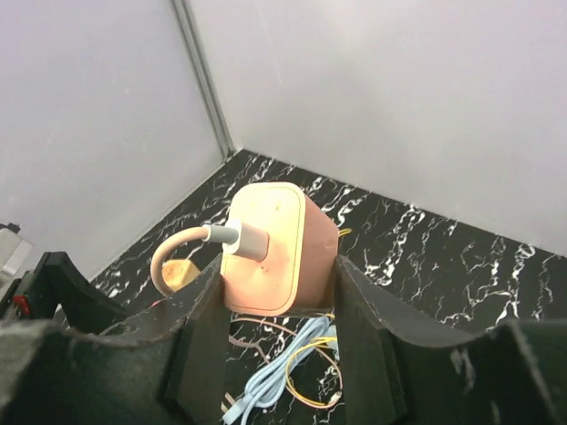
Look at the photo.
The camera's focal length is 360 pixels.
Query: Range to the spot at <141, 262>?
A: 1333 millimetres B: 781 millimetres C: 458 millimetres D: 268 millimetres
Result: B
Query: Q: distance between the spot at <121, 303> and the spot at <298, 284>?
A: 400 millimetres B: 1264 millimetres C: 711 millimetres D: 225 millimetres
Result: C
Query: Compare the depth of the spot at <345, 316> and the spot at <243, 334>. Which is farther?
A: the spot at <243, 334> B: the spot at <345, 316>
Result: A
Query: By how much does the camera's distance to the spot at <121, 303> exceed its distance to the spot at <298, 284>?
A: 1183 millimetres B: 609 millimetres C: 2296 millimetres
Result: B
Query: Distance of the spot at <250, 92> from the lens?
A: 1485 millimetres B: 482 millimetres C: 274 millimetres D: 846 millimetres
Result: D
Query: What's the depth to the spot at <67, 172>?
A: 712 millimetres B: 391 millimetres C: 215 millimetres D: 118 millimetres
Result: A
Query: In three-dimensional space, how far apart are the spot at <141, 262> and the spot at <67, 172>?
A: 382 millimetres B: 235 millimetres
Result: B
